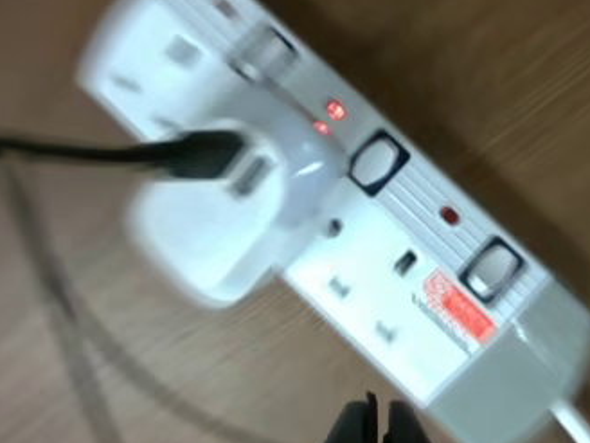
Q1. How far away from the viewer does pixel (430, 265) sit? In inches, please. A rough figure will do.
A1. Around 8 in.

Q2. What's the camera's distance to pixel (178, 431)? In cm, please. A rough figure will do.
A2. 27 cm.

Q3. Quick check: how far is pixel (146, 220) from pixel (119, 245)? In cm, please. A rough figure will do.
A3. That's roughly 8 cm.

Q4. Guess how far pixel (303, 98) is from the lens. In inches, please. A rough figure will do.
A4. I'd say 8 in.

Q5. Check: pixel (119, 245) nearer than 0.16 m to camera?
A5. no

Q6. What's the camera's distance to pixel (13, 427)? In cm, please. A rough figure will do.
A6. About 30 cm from the camera.

